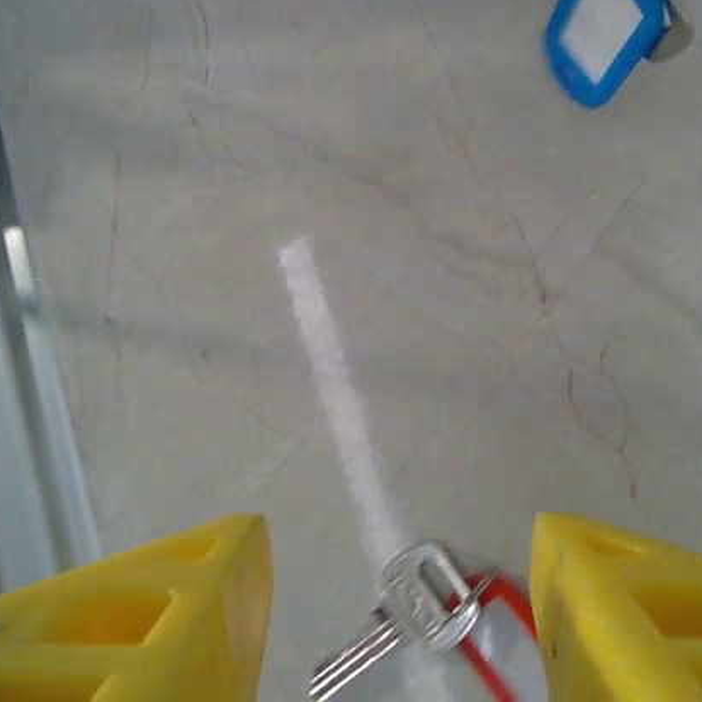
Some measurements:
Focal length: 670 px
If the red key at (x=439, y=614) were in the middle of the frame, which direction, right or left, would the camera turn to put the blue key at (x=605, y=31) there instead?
Right.
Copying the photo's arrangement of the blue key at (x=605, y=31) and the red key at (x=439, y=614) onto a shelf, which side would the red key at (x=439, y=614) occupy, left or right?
Left.
